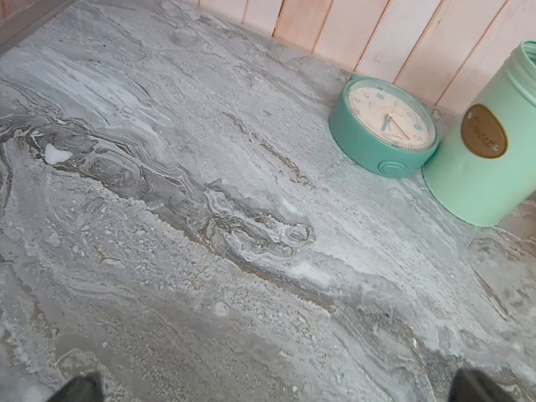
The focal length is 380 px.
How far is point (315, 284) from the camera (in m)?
0.30
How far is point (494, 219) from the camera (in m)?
0.40
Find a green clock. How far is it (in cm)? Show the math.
Position in the image: (384, 133)
Edge pixels: (337, 98), (428, 158)
Span in pixels = √((428 − 337)² + (158 − 98)²) = 109 px
Actual span ≈ 11.3 cm
Depth = focal length × actual span ÷ span in pixels = 380 × 11.3 ÷ 109 = 39.4 cm
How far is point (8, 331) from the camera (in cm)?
22.0
